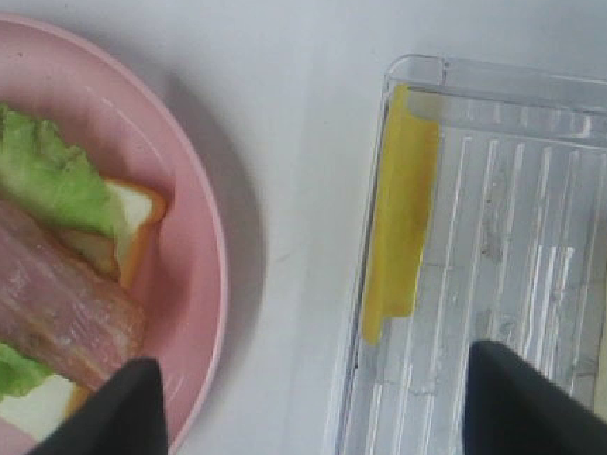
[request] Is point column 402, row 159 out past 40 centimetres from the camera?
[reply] No
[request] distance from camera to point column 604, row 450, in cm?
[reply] 8.4 centimetres
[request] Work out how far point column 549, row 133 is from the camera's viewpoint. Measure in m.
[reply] 0.292 metres
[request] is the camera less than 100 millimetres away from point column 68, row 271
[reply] No
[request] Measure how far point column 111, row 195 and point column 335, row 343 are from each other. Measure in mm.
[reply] 110 millimetres
